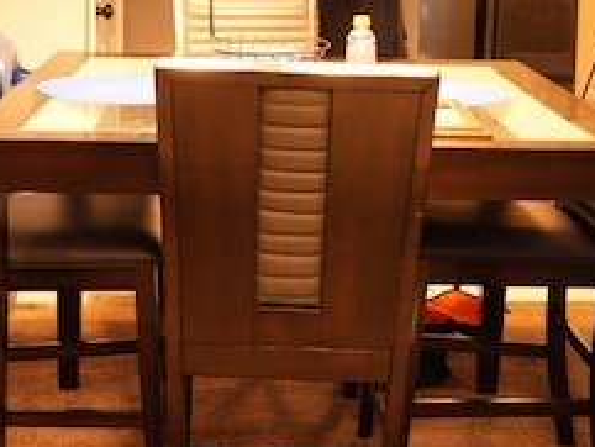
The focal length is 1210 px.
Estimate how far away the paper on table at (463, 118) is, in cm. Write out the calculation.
Edge pixels: (434, 129), (492, 132)
Actual span ≈ 10.7 cm
Span in the image = √((492 - 434)² + (132 - 129)²) = 58 px
Distance from the camera = focal length · actual span / span in the image = 1210 · 10.7 / 58 = 223.2 cm
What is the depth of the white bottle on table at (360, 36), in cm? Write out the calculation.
Edge pixels: (360, 13), (360, 64)
Actual span ≈ 11.1 cm
Span in the image = 64 - 13 = 51 px
Distance from the camera = focal length · actual span / span in the image = 1210 · 11.1 / 51 = 263.4 cm
